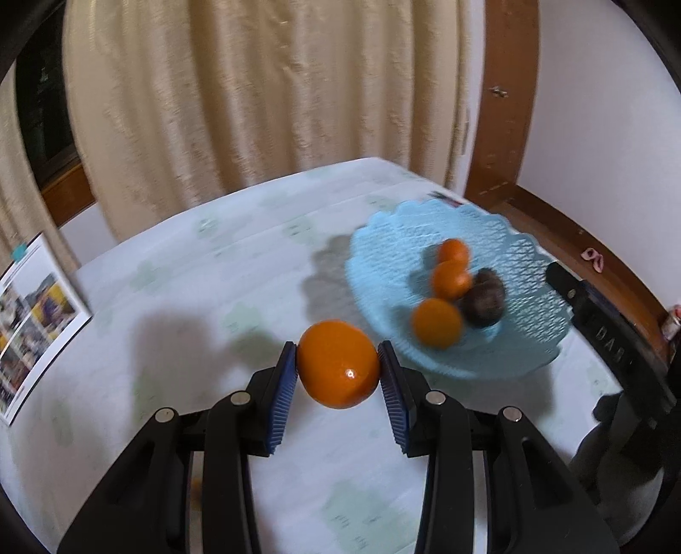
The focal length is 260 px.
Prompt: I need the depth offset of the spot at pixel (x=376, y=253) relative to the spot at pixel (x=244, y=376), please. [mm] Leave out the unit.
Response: 54

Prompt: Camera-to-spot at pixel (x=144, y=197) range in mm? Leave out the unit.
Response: 472

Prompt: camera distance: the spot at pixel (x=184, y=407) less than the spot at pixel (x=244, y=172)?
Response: yes

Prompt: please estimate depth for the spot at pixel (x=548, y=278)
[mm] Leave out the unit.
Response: 144

